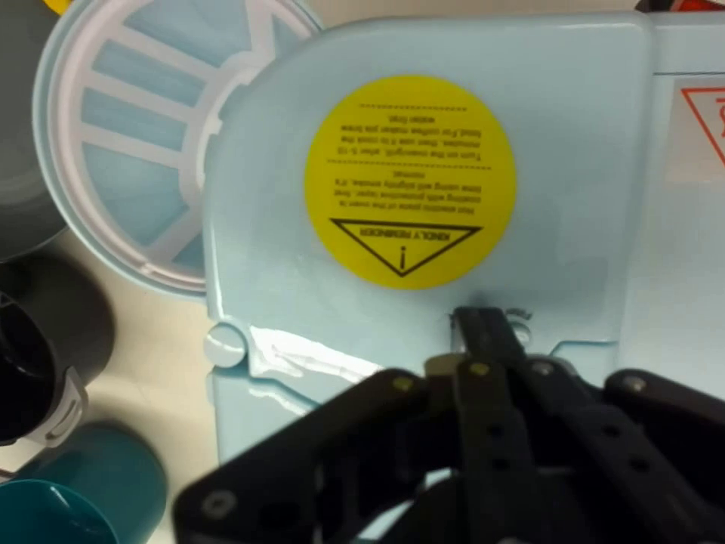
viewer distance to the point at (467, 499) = 7.9 centimetres
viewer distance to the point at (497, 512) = 7.6 centimetres
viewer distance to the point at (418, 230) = 17.4 centimetres
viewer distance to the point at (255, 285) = 18.7 centimetres
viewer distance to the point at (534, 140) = 16.4 centimetres
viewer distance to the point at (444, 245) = 17.4 centimetres
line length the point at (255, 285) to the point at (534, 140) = 10.0 centimetres
